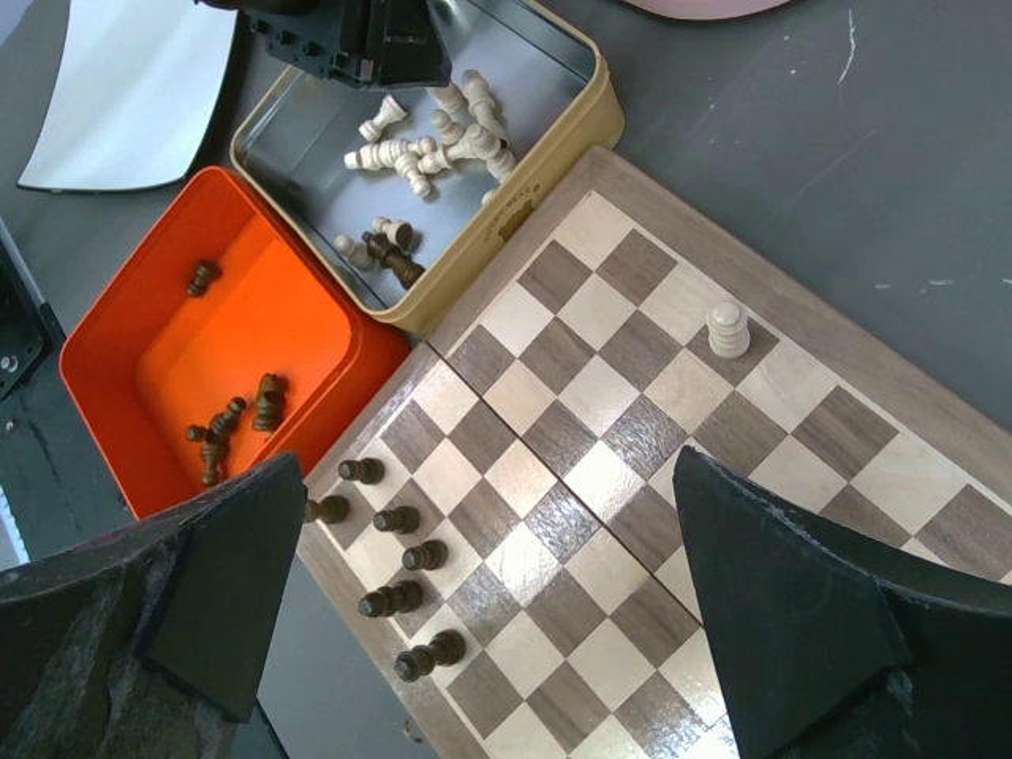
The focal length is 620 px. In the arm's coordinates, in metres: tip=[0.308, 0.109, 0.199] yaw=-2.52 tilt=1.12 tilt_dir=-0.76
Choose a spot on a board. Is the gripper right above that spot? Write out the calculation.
Board: pixel (532, 438)
Spot straight below the gripper: (612, 494)
Error right in the image ≈ -0.040 m
Error up in the image ≈ 0.029 m
Image right, in the arm's axes = (cos(yaw), sin(yaw)) = (cos(-2.52), sin(-2.52)) = (-0.813, -0.582)
Image up, in the arm's axes = (-sin(yaw), cos(yaw)) = (0.582, -0.813)
Move = error right × image right + error up × image up = -0.040 × (-0.813, -0.582) + 0.029 × (0.582, -0.813) = (0.049, 0.000) m
New position = tip + move = (0.308, 0.109) + (0.049, 0.000) = (0.357, 0.109) m
Distance to move = √(0.049² + 0.000²) = 0.049 m
Lined up (within 0.02 m)? 0.049 ≥ 0.02, so no
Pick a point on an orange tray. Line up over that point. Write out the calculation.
Orange tray: pixel (155, 359)
Spot straight below the gripper: (612, 494)
Error right in the image ≈ -0.346 m
Error up in the image ≈ 0.103 m
Image right, in the arm's axes = (cos(yaw), sin(yaw)) = (cos(-2.52), sin(-2.52)) = (-0.813, -0.582)
Image up, in the arm's axes = (-sin(yaw), cos(yaw)) = (0.582, -0.813)
Move = error right × image right + error up × image up = -0.346 × (-0.813, -0.582) + 0.103 × (0.582, -0.813) = (0.341, 0.118) m
New position = tip + move = (0.308, 0.109) + (0.341, 0.118) = (0.649, 0.227) m
Distance to move = √(0.341² + 0.118²) = 0.361 m
Lined up before moving (within 0.02 m)? 0.361 ≥ 0.02, so no
